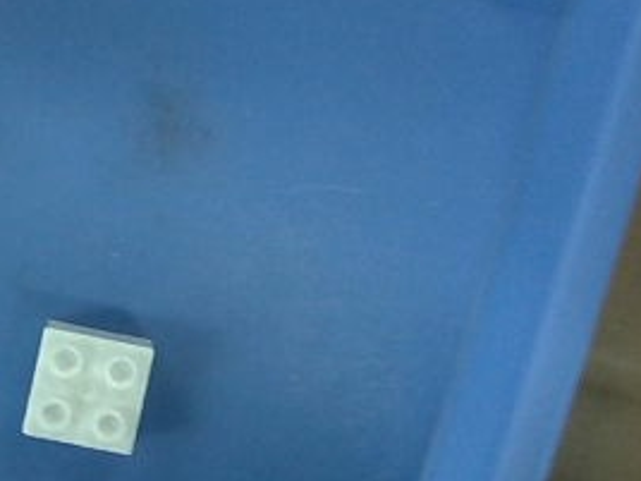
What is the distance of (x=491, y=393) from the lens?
34.0 cm

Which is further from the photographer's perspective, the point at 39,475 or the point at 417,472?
the point at 417,472

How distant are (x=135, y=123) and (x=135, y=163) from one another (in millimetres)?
12

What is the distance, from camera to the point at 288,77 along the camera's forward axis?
0.33 m

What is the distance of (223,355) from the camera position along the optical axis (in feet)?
1.11

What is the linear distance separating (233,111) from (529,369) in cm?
11.3

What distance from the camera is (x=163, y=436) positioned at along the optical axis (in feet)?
1.11

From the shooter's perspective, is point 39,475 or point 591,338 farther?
point 591,338

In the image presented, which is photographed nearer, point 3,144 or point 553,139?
point 3,144

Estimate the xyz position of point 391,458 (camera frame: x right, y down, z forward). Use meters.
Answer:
(0.022, 0.068, 0.352)

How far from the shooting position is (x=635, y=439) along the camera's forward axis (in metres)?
0.37

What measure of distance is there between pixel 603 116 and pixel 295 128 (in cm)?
8.6

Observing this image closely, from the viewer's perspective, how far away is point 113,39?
0.32m

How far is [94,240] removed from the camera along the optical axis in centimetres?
32.7

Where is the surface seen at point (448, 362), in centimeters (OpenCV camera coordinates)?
(3.9, 3.8, 35.2)

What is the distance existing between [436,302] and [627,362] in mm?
66

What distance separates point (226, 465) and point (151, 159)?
0.321ft

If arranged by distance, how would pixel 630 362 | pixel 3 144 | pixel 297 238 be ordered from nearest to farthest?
pixel 3 144 → pixel 297 238 → pixel 630 362

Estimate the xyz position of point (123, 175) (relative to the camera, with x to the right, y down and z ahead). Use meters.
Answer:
(-0.058, -0.019, 0.326)

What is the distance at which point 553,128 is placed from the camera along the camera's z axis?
1.120 feet

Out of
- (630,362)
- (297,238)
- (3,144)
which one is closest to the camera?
(3,144)

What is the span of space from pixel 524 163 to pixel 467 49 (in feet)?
0.13

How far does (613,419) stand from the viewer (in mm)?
367
